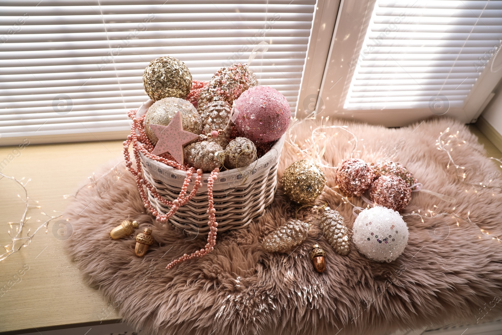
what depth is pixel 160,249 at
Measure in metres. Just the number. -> 0.735
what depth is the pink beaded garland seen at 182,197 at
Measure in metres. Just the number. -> 0.641
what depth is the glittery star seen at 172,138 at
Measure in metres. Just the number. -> 0.651
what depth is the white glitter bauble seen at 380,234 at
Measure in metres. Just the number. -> 0.698
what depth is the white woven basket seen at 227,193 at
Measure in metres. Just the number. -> 0.662
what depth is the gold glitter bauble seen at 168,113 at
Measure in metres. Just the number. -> 0.661
